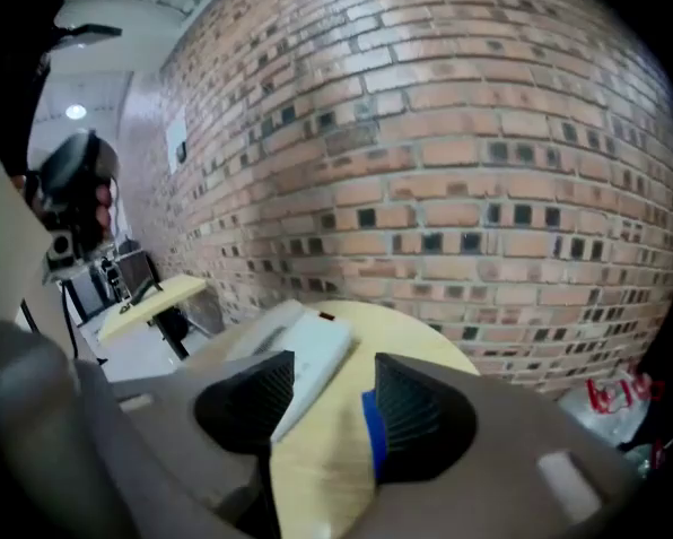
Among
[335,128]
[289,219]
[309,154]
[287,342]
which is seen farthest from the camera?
[289,219]

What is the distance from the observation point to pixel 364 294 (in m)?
0.452

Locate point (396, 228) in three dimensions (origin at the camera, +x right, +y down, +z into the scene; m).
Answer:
(0.131, -0.088, 0.353)

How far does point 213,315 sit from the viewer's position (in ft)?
3.378

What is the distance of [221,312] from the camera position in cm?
93.0

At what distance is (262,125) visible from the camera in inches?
14.72

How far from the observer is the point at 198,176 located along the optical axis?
1.870 ft

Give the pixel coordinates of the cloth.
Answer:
(370, 431)

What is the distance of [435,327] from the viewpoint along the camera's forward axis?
0.403 m

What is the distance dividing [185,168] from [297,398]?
3.406 ft

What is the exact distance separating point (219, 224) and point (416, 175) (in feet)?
2.340

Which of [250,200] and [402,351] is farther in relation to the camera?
[250,200]

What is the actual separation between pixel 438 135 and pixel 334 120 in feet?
0.720

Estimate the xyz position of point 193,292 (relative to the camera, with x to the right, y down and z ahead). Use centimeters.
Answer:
(-72.4, 11.5, 71.0)

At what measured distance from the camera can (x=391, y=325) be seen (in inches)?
13.95

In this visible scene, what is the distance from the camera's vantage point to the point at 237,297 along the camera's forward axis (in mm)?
759

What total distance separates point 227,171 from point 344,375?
695 mm

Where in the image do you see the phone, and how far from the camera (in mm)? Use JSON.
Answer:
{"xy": [308, 358], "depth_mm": 236}

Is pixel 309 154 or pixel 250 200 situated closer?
pixel 309 154
